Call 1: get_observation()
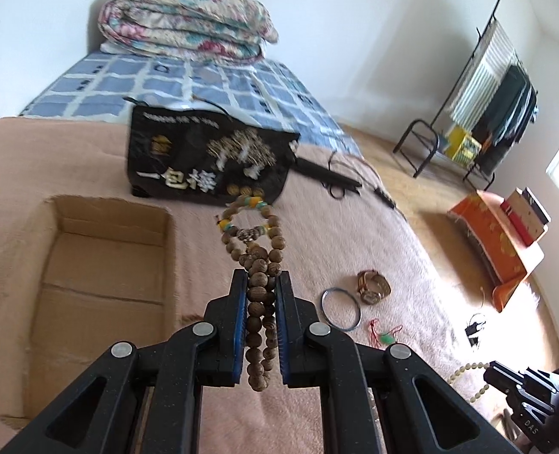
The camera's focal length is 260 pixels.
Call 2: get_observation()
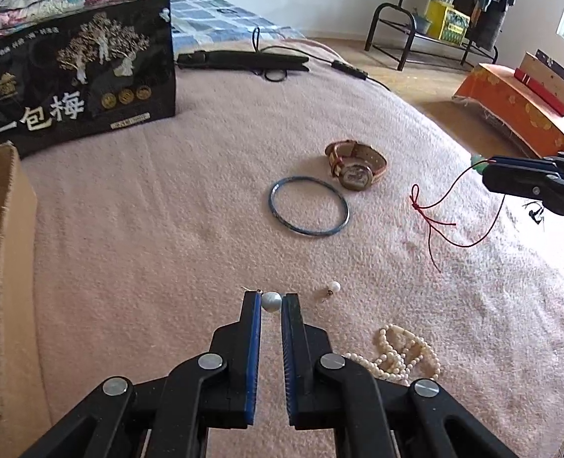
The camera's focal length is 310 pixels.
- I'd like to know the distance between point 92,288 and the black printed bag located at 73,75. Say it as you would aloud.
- Twenty-two centimetres
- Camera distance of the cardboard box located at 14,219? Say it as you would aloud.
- Fourteen centimetres
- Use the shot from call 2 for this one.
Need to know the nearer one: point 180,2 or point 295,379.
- Point 295,379
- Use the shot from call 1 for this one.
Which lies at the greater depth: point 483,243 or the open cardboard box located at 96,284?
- Point 483,243
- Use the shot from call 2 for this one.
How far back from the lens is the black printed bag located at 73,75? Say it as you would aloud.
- Twenty-three centimetres
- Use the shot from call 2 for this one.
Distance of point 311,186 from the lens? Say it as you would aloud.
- Twenty-eight centimetres
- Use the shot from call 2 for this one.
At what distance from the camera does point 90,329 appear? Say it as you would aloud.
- Sixteen centimetres
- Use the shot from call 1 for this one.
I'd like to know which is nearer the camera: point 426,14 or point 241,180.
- Point 241,180
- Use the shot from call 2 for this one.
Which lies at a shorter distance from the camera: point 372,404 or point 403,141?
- Point 372,404
